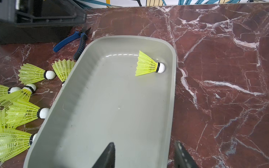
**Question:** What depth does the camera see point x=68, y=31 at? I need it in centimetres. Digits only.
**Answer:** 50.8

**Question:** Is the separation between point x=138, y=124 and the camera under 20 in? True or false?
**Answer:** true

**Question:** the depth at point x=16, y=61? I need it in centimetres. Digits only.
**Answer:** 49.3

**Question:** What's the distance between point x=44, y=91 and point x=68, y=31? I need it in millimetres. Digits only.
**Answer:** 244

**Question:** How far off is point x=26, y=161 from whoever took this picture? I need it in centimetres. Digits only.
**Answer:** 24.3

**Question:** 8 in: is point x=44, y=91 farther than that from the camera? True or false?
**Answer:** true

